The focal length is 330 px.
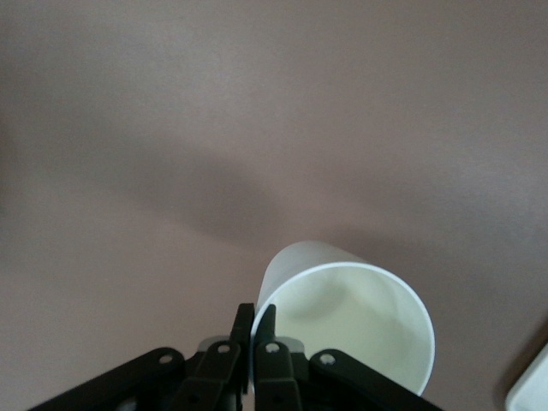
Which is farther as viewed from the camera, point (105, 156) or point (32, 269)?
point (32, 269)

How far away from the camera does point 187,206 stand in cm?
31.8

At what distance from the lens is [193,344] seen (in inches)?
13.81

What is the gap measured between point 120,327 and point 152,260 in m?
0.091

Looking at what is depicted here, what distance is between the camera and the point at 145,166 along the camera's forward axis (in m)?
0.314

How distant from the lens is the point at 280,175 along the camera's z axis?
0.301 metres

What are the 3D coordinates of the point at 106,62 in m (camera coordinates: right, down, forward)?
(-0.153, -0.132, 0.296)

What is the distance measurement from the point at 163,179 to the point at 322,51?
0.599 ft

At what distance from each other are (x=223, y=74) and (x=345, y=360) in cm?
25.3

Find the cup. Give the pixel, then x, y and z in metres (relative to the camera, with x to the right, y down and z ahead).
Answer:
[347,321], at (0.044, 0.070, 0.206)

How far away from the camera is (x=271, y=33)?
27.6 cm

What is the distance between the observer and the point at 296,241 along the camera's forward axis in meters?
0.313

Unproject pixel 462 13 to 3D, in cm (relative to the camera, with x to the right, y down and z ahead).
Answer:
(14.6, -15.3, 25.7)

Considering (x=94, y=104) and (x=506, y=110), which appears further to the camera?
(x=94, y=104)

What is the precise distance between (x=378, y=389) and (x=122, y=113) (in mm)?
305

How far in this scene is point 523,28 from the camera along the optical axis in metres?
0.255

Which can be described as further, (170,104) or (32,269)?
(32,269)

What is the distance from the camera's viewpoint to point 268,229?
0.314 m
